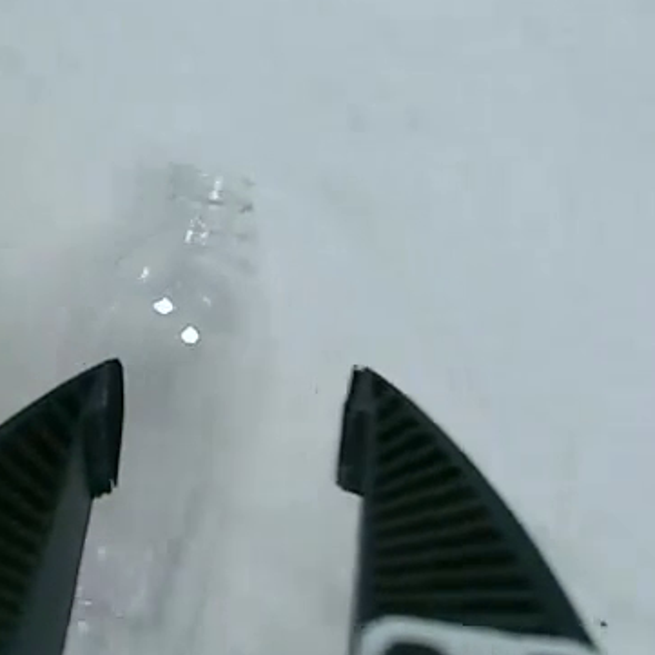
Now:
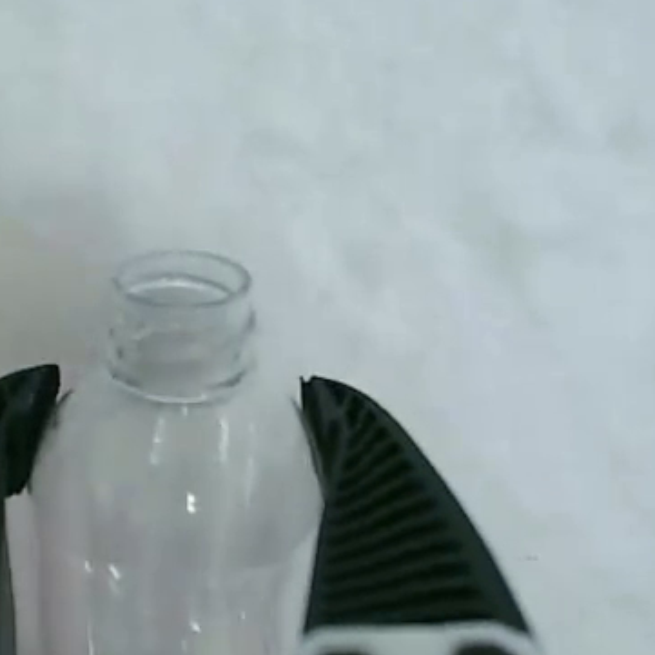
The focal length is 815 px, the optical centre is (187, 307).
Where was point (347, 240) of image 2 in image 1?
[258, 259]
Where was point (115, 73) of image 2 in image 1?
[90, 159]
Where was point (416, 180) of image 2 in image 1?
[300, 210]
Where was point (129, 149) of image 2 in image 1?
[102, 209]
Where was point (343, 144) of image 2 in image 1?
[245, 189]
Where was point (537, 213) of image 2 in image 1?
[393, 225]
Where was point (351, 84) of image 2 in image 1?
[244, 148]
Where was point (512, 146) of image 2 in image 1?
[363, 178]
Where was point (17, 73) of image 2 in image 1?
[30, 166]
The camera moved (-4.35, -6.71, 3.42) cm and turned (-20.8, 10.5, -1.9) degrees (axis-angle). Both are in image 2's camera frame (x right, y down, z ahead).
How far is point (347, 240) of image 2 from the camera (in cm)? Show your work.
In image 1: (258, 259)
Lens distortion: small
Corrected for the turn = (258, 259) rotated by (20.8, -10.5, 1.9) degrees = (113, -60)
Parallax in y = -60 - 240 = -300 px
Pixels from centre = -60 - 307 = -367 px
Depth = (focal length * move down - pixels from centre * move ahead) / parallax = (815 * (-6.71) - (-367) * 3.42) / (-300) = (-5468.65 - (-1255.14)) / (-300) = -4213.51 / (-300) = 14.0 cm
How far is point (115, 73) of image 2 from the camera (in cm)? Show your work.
In image 1: (90, 159)
Lens distortion: small
Corrected for the turn = (90, 159) rotated by (20.8, -10.5, 1.9) degrees = (-84, -207)
Parallax in y = -207 - 73 = -280 px
Pixels from centre = -207 - 307 = -514 px
Depth = (focal length * move down - pixels from centre * move ahead) / parallax = (815 * (-6.71) - (-514) * 3.42) / (-280) = (-5468.65 - (-1757.88)) / (-280) = -3710.77 / (-280) = 13.3 cm
